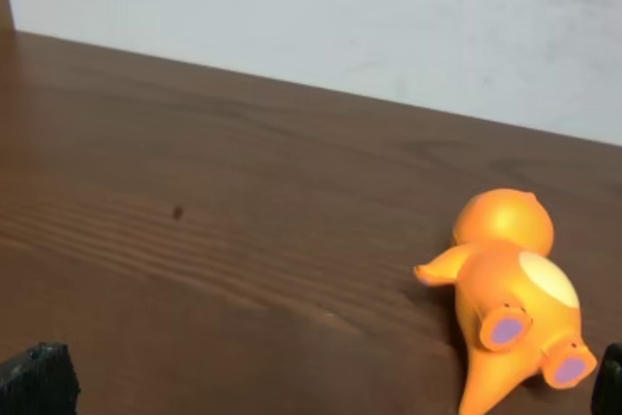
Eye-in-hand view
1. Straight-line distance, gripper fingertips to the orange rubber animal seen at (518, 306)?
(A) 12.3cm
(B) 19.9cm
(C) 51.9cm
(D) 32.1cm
B
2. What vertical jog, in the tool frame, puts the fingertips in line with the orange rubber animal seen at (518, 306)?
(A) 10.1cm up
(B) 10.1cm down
B
